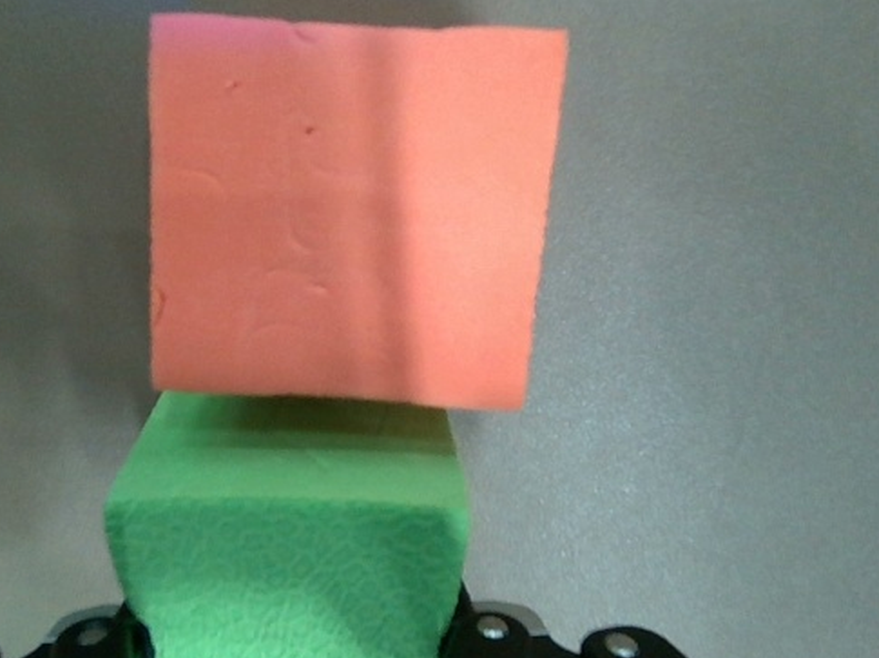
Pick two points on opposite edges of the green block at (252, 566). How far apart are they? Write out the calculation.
Real span ≈ 5.6 cm
Edges: (115, 566), (461, 566)
Span in the image = 461 − 115 = 346 px
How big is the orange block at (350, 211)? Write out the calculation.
Real span ≈ 6.0 cm
Edges: (153, 202), (544, 220)
Span in the image = √((544 − 153)² + (220 − 202)²) = 391 px
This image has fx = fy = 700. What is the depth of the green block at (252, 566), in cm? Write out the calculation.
Distance from the camera = focal length × real span / span in the image = 700 × 5.6 / 346 = 11.3 cm
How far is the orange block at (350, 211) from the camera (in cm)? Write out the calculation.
Distance from the camera = focal length × real span / span in the image = 700 × 6.0 / 391 = 10.7 cm
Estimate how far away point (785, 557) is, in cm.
18.0
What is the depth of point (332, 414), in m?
0.127
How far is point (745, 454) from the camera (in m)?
0.175
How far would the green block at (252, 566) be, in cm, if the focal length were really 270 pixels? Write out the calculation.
Distance from the camera = focal length × real span / span in the image = 270 × 5.6 / 346 = 4.4 cm
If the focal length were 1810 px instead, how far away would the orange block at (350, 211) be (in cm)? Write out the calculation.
Distance from the camera = focal length × real span / span in the image = 1810 × 6.0 / 391 = 27.8 cm
